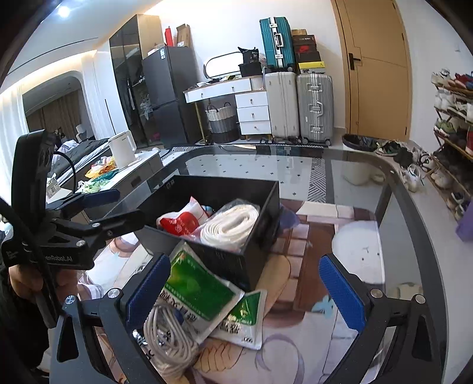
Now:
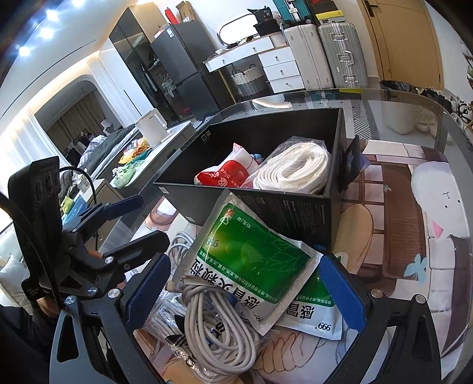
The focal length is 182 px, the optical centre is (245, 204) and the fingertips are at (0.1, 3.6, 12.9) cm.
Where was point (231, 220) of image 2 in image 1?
[183, 261]
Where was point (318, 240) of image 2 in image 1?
[241, 280]
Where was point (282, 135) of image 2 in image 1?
[230, 195]
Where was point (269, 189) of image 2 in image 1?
[209, 242]
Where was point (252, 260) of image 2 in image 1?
[194, 289]
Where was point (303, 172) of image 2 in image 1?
[237, 230]
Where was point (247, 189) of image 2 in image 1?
[194, 240]
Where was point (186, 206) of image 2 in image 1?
[147, 240]
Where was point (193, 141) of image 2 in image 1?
[159, 188]
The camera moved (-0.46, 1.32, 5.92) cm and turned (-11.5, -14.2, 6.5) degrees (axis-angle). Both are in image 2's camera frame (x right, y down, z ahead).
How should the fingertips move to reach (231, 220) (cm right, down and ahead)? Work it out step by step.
In image 1: (183, 261)
Lens distortion: small
Corrected for the turn = (183, 261) rotated by (11.5, 14.2, -6.5) degrees = (236, 225)
Parallax in x = 236 - 231 = 5 px, too small to triangulate
Depth by eye ≈ 11.3 cm
Right of the camera = (x - centre x) · depth / focal length = (231 - 245) · 11.3 / 182 = -0.9 cm
Down from the camera = (y - centre y) · depth / focal length = (220 - 204) · 11.3 / 182 = 1.0 cm
From the fingertips = (right, down, depth) - fingertips = (-0.9, 1.0, 11.3) - (0.1, 3.6, 12.9) = (-1.0, -2.6, -1.6) cm
Between the fingers? no
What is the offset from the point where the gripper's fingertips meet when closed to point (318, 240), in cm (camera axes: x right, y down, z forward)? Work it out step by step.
In image 1: (241, 280)
Lens distortion: too large to triangulate
Depth by eye ≈ 11.6 cm
Right of the camera ≈ 5.0 cm
Down from the camera ≈ 2.5 cm
From the fingertips = (right, down, depth) - fingertips = (5.0, 2.5, 11.6) - (0.1, 3.6, 12.9) = (4.9, -1.1, -1.3) cm
Between the fingers? maybe
